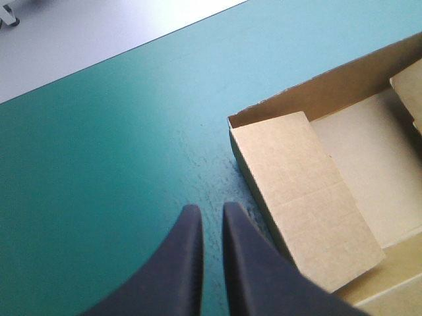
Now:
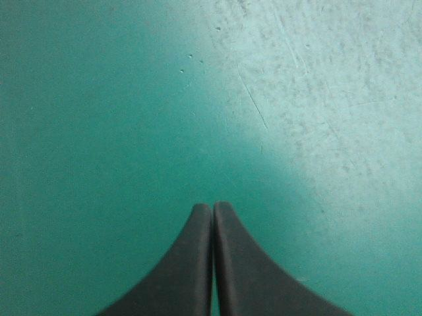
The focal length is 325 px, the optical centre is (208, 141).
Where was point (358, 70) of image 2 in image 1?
out of view
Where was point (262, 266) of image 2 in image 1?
on the gripper
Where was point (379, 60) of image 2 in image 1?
out of view
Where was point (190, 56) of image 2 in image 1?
out of view
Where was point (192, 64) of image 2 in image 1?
out of view
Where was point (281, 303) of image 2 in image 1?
on the gripper
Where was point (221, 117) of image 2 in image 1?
out of view
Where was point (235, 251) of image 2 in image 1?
on the gripper
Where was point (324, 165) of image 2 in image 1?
out of view
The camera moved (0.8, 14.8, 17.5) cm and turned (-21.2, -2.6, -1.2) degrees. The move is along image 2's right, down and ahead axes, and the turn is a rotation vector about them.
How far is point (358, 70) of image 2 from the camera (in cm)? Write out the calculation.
Same point in image 1: out of view, so can't triangulate
Estimated depth ≈ 23.7 cm
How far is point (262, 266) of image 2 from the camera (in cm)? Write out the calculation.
Same point in image 1: it moves with the camera, so can't triangulate
Estimated depth ≈ 7.6 cm
